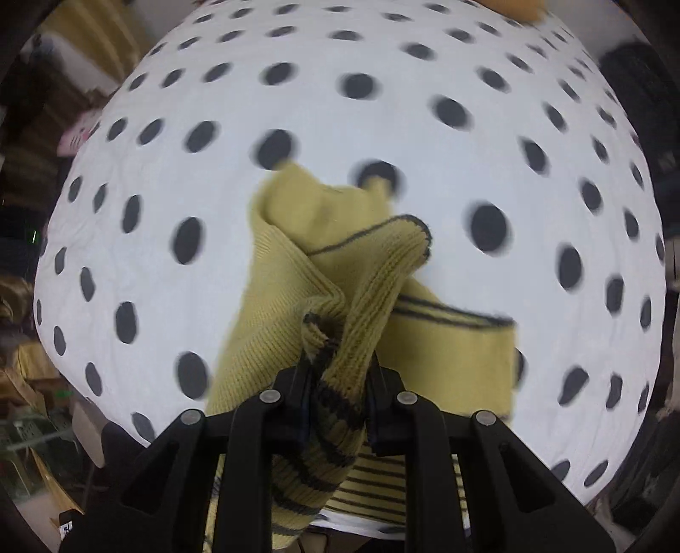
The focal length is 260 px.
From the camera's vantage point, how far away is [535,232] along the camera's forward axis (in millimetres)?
270

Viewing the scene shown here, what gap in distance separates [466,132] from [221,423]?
407 millimetres

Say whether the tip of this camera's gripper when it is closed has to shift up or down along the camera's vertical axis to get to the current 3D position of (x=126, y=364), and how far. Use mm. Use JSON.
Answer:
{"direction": "down", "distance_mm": 93}

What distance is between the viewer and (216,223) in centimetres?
30.7

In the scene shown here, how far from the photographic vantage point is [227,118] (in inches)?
13.06

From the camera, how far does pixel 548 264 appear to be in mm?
263

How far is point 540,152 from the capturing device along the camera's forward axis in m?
0.29

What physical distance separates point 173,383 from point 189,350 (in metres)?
0.06

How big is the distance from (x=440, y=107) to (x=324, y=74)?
19.3 centimetres

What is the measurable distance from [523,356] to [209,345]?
38.7 centimetres

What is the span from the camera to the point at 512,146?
288mm

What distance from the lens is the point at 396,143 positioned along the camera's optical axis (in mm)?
300

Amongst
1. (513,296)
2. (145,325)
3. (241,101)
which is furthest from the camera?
(241,101)

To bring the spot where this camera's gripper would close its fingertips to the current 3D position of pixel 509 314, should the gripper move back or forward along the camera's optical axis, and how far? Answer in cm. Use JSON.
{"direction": "forward", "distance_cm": 13.2}

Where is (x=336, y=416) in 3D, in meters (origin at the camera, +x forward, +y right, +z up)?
(0.093, -0.001, -0.053)

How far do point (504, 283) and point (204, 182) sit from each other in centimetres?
41.4

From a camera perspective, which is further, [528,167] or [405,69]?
[405,69]

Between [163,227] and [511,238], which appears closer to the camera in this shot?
[511,238]

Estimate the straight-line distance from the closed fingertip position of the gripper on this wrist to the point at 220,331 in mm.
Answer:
216

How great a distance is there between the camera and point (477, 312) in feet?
0.87

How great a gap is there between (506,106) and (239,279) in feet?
1.63

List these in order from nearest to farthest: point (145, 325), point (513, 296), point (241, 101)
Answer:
point (513, 296) → point (145, 325) → point (241, 101)

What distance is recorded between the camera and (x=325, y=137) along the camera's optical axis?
12.29 inches

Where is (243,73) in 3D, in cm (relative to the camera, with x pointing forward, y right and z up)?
(34.6, -17.2, 38.0)

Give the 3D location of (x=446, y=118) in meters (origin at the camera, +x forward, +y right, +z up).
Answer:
(0.300, 0.157, 0.232)

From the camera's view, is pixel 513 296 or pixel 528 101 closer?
pixel 513 296

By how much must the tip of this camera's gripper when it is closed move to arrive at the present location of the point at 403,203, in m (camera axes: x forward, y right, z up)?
(0.159, 0.075, 0.126)
